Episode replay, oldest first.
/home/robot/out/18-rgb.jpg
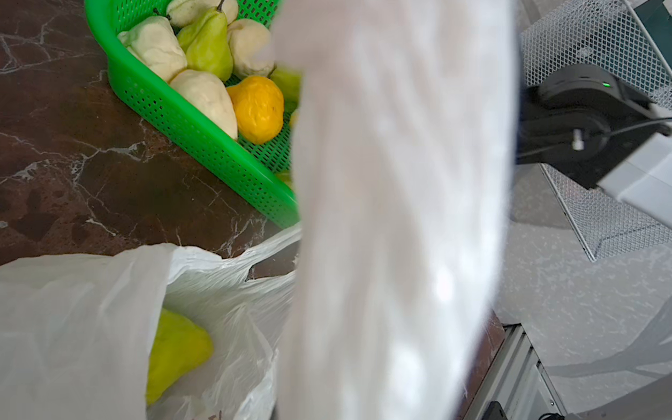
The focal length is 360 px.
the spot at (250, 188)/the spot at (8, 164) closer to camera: the spot at (8, 164)
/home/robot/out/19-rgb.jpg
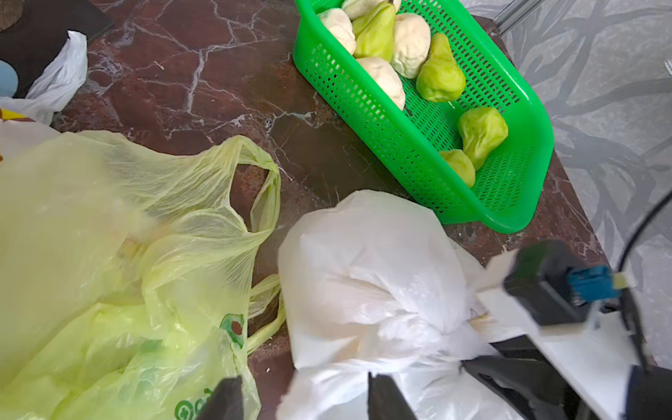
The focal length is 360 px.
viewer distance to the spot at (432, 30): 21.7 inches
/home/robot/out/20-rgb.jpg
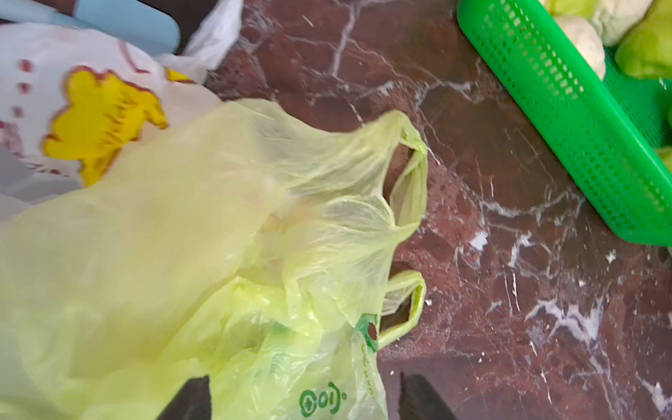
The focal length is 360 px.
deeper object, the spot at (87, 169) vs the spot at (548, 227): the spot at (548, 227)
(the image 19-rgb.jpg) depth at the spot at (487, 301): 8.3 inches
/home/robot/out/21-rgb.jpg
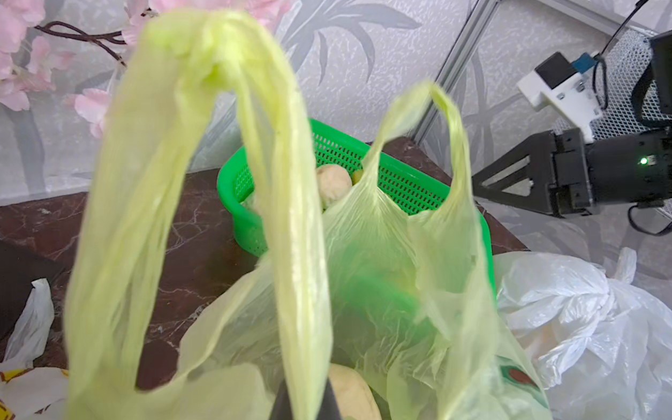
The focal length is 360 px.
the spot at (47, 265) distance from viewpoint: 15.1 inches
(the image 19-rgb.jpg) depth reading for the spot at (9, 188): 6.9 inches
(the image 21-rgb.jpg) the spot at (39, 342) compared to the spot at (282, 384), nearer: the spot at (282, 384)
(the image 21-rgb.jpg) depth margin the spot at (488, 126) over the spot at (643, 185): 21.1 inches
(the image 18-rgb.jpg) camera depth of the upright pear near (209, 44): 15.4 inches
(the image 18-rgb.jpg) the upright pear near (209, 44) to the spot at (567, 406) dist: 36.1 inches
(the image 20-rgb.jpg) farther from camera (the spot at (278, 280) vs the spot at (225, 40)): the spot at (225, 40)
